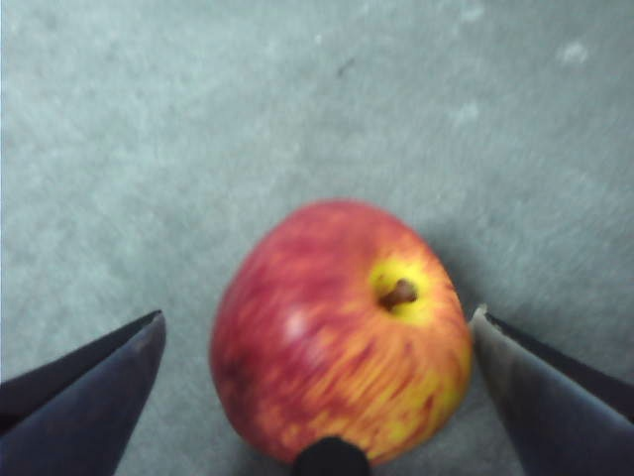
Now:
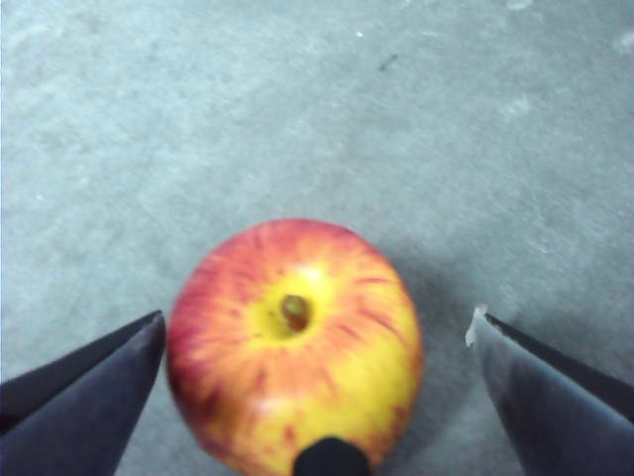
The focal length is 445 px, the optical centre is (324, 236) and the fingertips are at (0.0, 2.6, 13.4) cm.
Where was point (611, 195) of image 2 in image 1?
[551, 197]
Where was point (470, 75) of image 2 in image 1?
[422, 82]
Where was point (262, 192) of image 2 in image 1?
[218, 193]
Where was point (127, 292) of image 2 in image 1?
[78, 292]
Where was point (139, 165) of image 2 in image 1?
[93, 164]
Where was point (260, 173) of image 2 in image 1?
[216, 173]
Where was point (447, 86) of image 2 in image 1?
[401, 92]
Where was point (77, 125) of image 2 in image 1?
[31, 124]
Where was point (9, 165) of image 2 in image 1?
out of view
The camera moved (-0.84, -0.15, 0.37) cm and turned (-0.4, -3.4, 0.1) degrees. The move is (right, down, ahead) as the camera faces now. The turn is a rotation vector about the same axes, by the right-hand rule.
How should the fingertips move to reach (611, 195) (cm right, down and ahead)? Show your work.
Same point in image 1: (551, 197)
Lens distortion: small
With the camera's turn undone = (551, 197) rotated by (0.4, 3.4, -0.1) degrees = (585, 192)
Disparity in x = 585 - 611 = -26 px
Pixels from centre = 585 - 324 = 261 px
Depth = (focal length × move right - pixels from centre × move ahead) / disparity = (445 × (-0.84) - 261 × 0.37) / (-26) = (-373.8 - 96.57) / (-26) = -470.37 / (-26) = 18.1 cm
Right of the camera = (x - centre x) × depth / focal length = (611 - 324) × 18.1 / 445 = 11.7 cm
Down from the camera = (y - centre y) × depth / focal length = (195 - 236) × 18.1 / 445 = -1.7 cm
From the fingertips = (right, down, depth) - fingertips = (11.7, -1.7, 18.1) - (0.0, 2.6, 13.4) = (11.7, -4.3, 4.7) cm
Is that point where the fingertips would close? no
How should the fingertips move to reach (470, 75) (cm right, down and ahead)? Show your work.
Same point in image 1: (422, 82)
Lens distortion: small, but the parallax is too slight for a reliable depth
Depth by eye ≈ 23.2 cm
Right of the camera = (x - centre x) × depth / focal length = (470 - 324) × 23.2 / 445 = 7.6 cm
Down from the camera = (y - centre y) × depth / focal length = (75 - 236) × 23.2 / 445 = -8.4 cm
From the fingertips = (right, down, depth) - fingertips = (7.6, -8.4, 23.2) - (0.0, 2.6, 13.4) = (7.6, -11.0, 9.8) cm
Is that point where the fingertips would close? no
